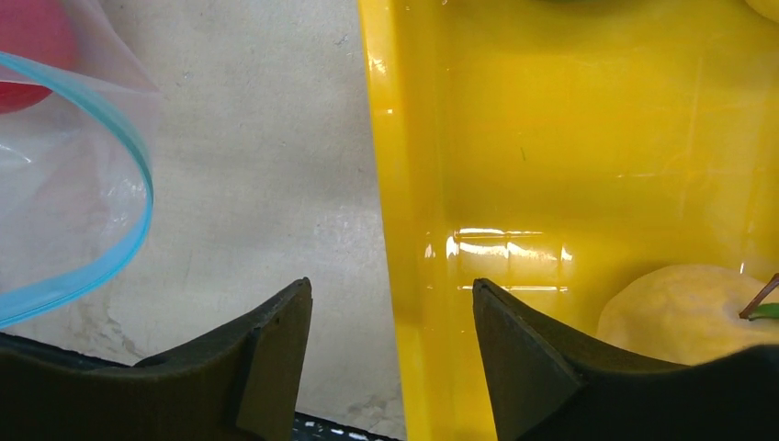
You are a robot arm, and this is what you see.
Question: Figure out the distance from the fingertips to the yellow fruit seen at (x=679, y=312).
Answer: about 10.6 cm

